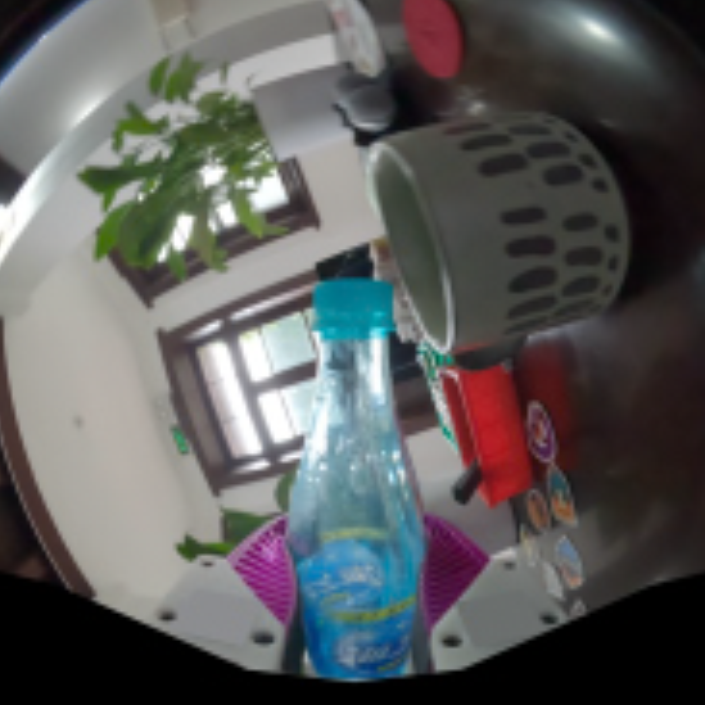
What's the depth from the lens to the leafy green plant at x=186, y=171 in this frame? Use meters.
0.468 m.
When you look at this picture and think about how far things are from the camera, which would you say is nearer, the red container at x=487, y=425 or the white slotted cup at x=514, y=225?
The white slotted cup.
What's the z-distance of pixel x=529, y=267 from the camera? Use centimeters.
9.4 cm.
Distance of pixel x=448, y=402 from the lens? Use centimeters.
36.7 cm.
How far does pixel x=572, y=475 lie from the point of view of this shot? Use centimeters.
20.6 cm.
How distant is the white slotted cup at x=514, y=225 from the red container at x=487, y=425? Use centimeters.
23.2 cm.
